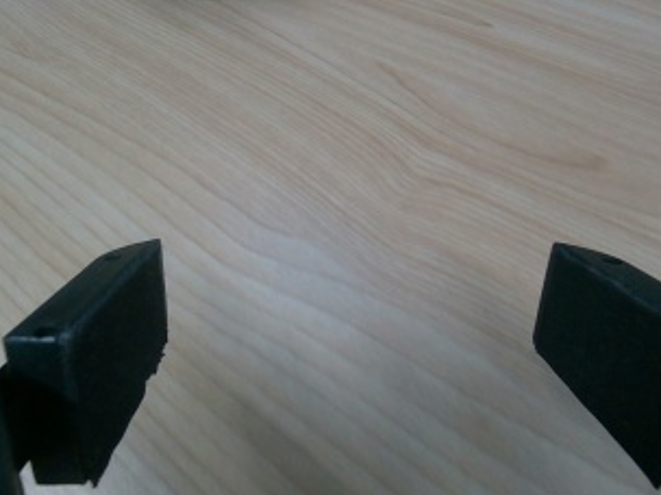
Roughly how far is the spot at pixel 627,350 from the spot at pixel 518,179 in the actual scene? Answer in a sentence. The straight-line distance between the spot at pixel 627,350 and the spot at pixel 518,179 is 4.1in.
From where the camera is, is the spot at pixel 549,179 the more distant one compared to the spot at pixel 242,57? no
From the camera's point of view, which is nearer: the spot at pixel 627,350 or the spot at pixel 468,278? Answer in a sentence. Between the spot at pixel 627,350 and the spot at pixel 468,278, the one closer to the camera is the spot at pixel 627,350.
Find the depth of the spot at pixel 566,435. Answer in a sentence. In camera coordinates, the spot at pixel 566,435 has a depth of 4.7in.
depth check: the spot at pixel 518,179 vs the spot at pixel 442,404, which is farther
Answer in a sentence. In terms of distance to the camera, between the spot at pixel 518,179 and the spot at pixel 442,404 the larger belongs to the spot at pixel 518,179.
